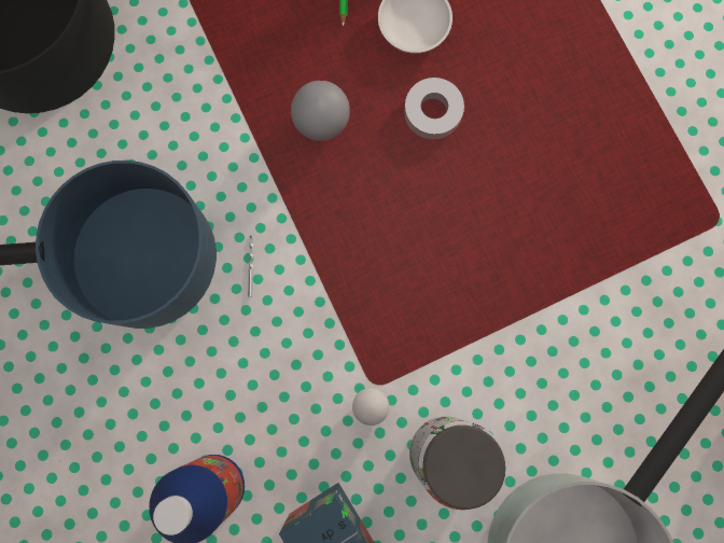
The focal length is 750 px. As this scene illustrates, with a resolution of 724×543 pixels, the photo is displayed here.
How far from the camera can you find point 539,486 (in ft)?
2.499

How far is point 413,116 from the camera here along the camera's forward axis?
33.81 inches

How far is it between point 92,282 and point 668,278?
65.4 centimetres

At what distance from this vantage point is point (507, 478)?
816 millimetres

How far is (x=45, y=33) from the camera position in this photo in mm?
886

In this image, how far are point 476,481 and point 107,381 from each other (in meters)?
0.422

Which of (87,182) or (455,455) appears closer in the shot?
(455,455)

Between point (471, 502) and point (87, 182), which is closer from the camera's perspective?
point (471, 502)

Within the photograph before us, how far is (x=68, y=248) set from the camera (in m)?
0.829

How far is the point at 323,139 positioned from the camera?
0.841 m

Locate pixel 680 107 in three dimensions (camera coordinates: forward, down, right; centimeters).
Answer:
(88.4, -19.4, 37.5)

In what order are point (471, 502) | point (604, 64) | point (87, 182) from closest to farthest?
point (471, 502)
point (87, 182)
point (604, 64)

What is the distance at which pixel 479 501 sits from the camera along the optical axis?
673 mm

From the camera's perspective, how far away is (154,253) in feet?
2.777

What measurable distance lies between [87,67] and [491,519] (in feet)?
2.221

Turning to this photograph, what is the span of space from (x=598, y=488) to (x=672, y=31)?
54.2 centimetres

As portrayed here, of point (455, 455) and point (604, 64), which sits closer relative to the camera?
point (455, 455)

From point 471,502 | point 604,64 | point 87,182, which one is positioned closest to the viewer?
point 471,502

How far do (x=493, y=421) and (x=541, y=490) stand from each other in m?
0.105

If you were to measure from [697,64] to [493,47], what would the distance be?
0.795 ft

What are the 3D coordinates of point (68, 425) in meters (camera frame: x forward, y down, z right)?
(0.820, 0.170, -0.325)

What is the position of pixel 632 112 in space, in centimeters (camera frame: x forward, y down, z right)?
(88.2, -18.7, 31.9)

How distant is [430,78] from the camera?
86.6 centimetres
